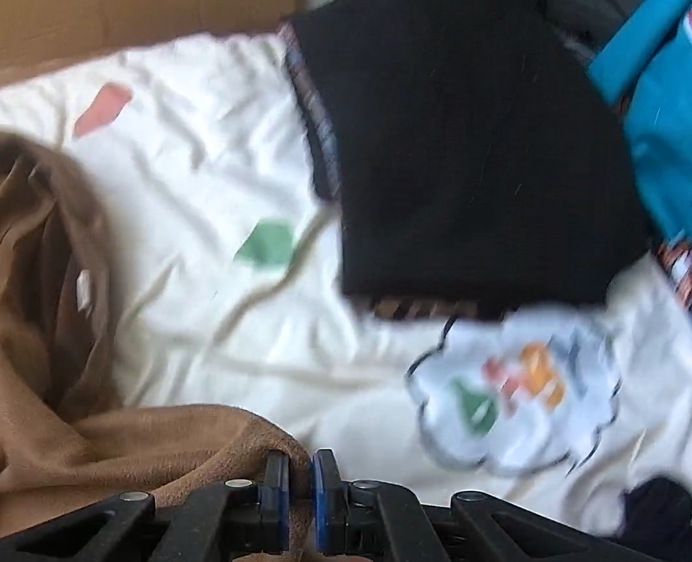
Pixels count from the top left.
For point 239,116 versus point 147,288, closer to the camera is point 147,288.
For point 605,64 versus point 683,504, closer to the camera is point 683,504.
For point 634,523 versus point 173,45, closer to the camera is point 634,523.
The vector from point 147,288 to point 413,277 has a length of 0.187m.
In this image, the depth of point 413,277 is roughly 0.313m.
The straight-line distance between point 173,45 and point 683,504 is 0.631m.
